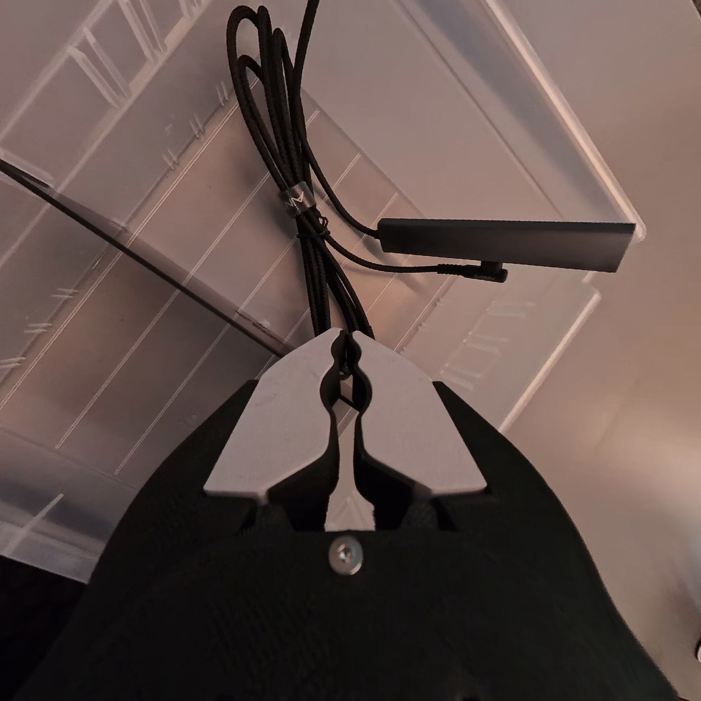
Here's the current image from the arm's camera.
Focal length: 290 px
**Say the depth of the spot at (x=450, y=267).
a: 18 cm
b: 9 cm**
a

**What's the straight distance from the spot at (x=180, y=281) over to the spot at (x=98, y=500)?
a: 33 cm
b: 22 cm
c: 10 cm
d: 15 cm**
d

**I want to know how far the spot at (x=264, y=299) is from the camera.
a: 13 cm
b: 9 cm
c: 19 cm
d: 6 cm**
c

**Going by depth from the camera, is the spot at (x=433, y=602) the nearer one relative to the spot at (x=496, y=43)?
a: No
b: Yes**
b

**From where this photo was taken, how far away is the spot at (x=98, y=500)?
a: 26 cm
b: 9 cm
c: 18 cm
d: 13 cm**
c

**distance from camera to the spot at (x=133, y=337)?
a: 18 cm
b: 33 cm
c: 9 cm**
a

**At what distance from the camera does the spot at (x=180, y=281) appear?
a: 31 cm
b: 18 cm**
b

